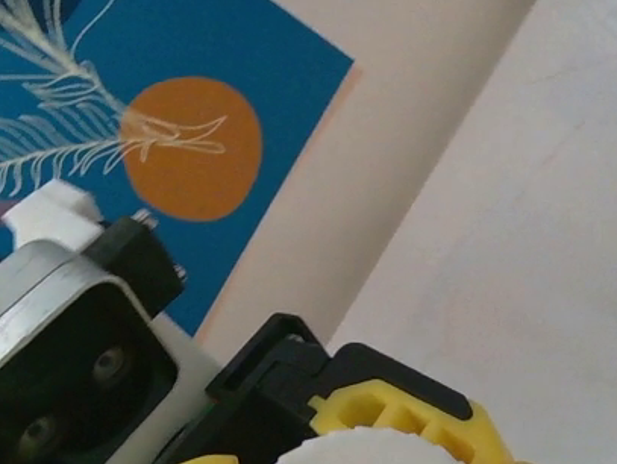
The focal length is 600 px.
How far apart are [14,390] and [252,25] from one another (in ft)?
2.091

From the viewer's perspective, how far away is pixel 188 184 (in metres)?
0.704

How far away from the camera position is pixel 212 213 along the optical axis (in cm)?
71.8

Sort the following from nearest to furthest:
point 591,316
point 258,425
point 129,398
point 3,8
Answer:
1. point 129,398
2. point 258,425
3. point 591,316
4. point 3,8

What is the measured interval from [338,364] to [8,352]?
0.078 m

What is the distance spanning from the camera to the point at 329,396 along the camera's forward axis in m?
0.146

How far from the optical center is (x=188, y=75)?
26.85 inches

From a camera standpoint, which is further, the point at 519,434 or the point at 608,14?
the point at 608,14

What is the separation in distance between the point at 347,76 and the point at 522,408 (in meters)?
0.465

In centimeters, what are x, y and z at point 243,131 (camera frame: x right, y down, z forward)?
(-7.4, -11.5, 70.9)

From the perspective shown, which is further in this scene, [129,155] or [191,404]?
[129,155]

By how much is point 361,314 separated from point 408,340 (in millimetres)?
120

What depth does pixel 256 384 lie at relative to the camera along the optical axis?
0.521 ft

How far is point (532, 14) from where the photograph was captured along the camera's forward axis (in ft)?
2.246

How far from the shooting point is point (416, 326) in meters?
0.567

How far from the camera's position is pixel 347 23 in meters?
0.717

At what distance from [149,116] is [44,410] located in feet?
1.970

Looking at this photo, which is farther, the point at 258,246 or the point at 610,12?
the point at 258,246

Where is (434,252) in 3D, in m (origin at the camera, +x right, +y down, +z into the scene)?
(0.130, 0.021, 0.609)

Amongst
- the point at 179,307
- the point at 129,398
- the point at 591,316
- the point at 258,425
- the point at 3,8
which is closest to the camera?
the point at 129,398

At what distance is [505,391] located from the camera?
41.9cm

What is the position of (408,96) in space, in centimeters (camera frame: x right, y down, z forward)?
(12.7, -17.0, 75.4)

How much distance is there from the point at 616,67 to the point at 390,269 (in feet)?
0.999
